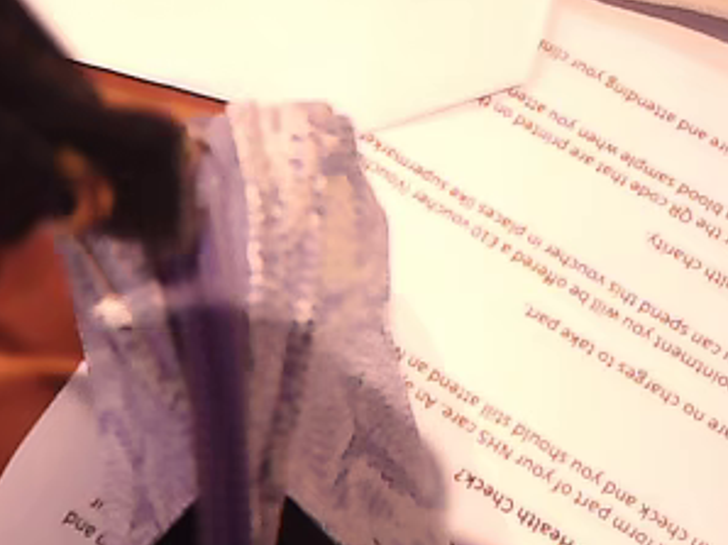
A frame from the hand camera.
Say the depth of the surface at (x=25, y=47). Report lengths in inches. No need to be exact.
3 inches
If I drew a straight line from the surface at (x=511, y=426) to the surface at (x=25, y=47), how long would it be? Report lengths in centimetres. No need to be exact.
15 centimetres
